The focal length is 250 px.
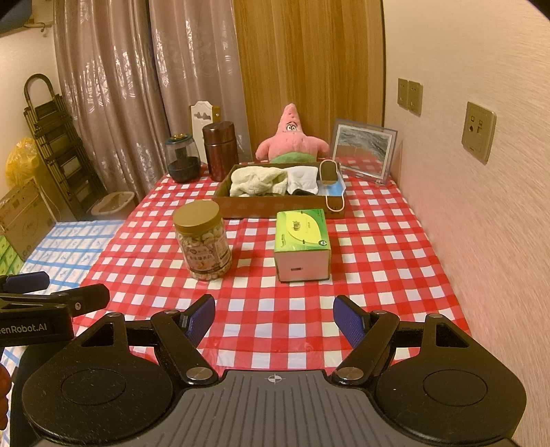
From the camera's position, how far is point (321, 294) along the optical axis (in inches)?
17.86

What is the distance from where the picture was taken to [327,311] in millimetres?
421

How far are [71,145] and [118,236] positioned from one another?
6.644 feet

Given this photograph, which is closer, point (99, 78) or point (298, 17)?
point (298, 17)

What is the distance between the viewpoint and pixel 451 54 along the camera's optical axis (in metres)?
0.308

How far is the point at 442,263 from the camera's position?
468mm

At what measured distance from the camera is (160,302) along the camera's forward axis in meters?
0.469

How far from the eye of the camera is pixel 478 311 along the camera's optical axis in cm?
31.9

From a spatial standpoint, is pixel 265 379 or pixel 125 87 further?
pixel 125 87

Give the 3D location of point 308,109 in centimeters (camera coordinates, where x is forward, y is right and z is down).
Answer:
(83.0, 12.3, -45.9)

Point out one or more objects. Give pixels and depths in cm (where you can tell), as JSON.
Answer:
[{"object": "green tissue box", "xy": [301, 244], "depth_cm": 43.6}, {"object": "blue face mask", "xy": [333, 189]}, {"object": "cream towel", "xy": [255, 181], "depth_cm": 66.0}, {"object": "shallow brown tray", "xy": [275, 206]}, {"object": "white cloth", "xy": [301, 179], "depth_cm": 68.1}]

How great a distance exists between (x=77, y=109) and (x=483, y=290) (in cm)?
278.5

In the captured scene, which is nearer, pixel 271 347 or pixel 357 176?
pixel 271 347

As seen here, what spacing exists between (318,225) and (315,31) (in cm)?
68.7

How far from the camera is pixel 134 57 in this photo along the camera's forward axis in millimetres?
1339

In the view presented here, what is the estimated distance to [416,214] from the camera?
619 millimetres

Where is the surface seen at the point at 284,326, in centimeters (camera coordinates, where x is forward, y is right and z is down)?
(40.7, 1.8, 14.6)

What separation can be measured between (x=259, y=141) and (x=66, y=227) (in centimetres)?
141.6
